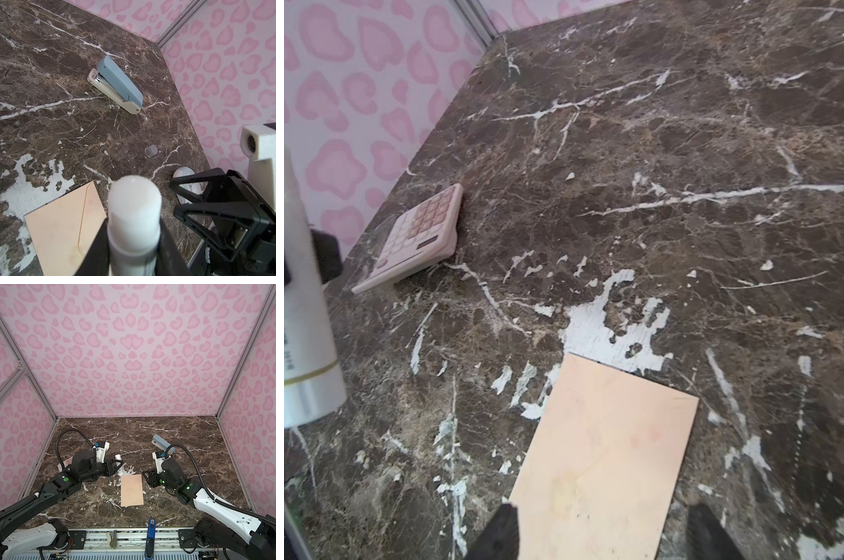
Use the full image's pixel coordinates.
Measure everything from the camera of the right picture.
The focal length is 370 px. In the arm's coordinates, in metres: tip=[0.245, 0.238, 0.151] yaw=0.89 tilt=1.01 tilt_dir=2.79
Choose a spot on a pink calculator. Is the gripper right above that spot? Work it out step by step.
Pink calculator: pixel (414, 235)
Spot straight below the gripper: (711, 486)
Offset right in the picture ≈ -0.321 m
Offset up in the picture ≈ 0.257 m
Picture right, in the arm's axes = (cos(yaw), sin(yaw)) = (cos(0.89), sin(0.89)) = (0.629, 0.777)
Picture up, in the arm's axes = (-sin(yaw), cos(yaw)) = (-0.777, 0.629)
Move = offset right · picture right + offset up · picture up = -0.321 · (0.629, 0.777) + 0.257 · (-0.777, 0.629) = (-0.402, -0.088) m
Target = tip + move = (0.245, 0.238) + (-0.402, -0.088) = (-0.157, 0.150) m
Length of the move = √((-0.402)² + (-0.088)²) = 0.412 m
Lined up (within 0.02 m)? 0.412 ≥ 0.02, so no
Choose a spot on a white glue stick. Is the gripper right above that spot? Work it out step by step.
White glue stick: pixel (302, 324)
Spot straight below the gripper: (711, 486)
Offset right in the picture ≈ -0.093 m
Offset up in the picture ≈ 0.048 m
Picture right, in the arm's axes = (cos(yaw), sin(yaw)) = (cos(0.89), sin(0.89)) = (0.629, 0.777)
Picture up, in the arm's axes = (-sin(yaw), cos(yaw)) = (-0.777, 0.629)
Move = offset right · picture right + offset up · picture up = -0.093 · (0.629, 0.777) + 0.048 · (-0.777, 0.629) = (-0.096, -0.042) m
Target = tip + move = (0.245, 0.238) + (-0.096, -0.042) = (0.149, 0.196) m
Length of the move = √((-0.096)² + (-0.042)²) = 0.105 m
Lined up (within 0.02 m)? 0.105 ≥ 0.02, so no
